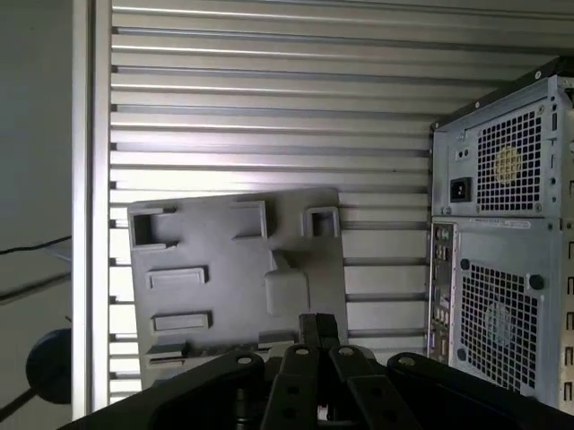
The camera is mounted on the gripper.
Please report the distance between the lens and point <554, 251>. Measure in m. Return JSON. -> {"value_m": 0.221}
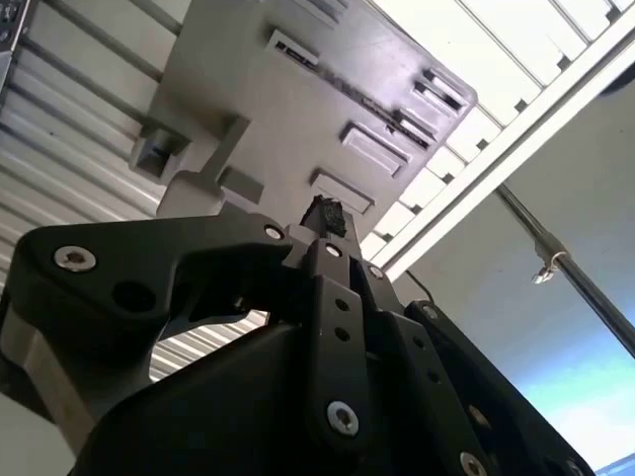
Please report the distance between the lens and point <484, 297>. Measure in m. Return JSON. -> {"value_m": 1.485}
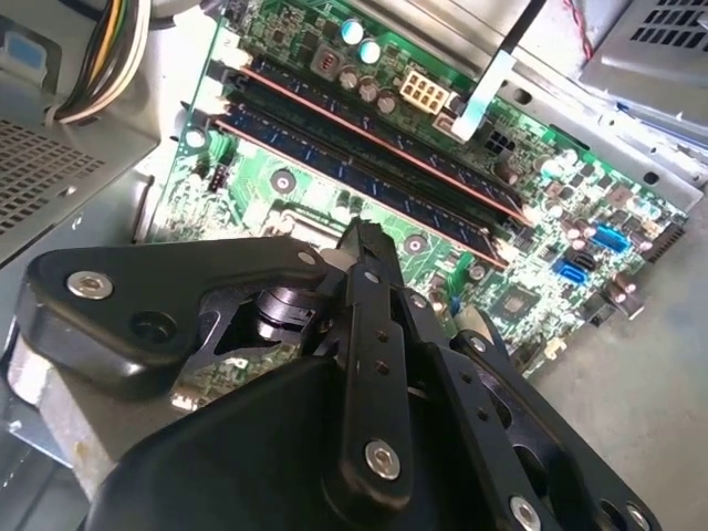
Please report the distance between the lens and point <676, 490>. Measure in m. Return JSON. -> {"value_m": 0.187}
